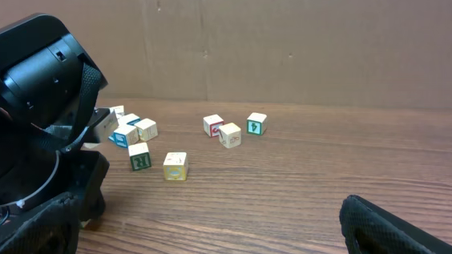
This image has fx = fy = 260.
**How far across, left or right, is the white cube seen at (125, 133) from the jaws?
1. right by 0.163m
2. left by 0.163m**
2.

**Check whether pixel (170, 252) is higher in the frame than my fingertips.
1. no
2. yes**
1.

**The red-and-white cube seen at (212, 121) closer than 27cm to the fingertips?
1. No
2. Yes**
1.

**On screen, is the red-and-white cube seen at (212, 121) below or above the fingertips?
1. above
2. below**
1.

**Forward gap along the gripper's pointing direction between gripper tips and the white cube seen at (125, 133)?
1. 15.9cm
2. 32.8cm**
2.

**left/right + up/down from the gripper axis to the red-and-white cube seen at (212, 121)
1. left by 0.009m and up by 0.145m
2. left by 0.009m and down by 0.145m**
2.

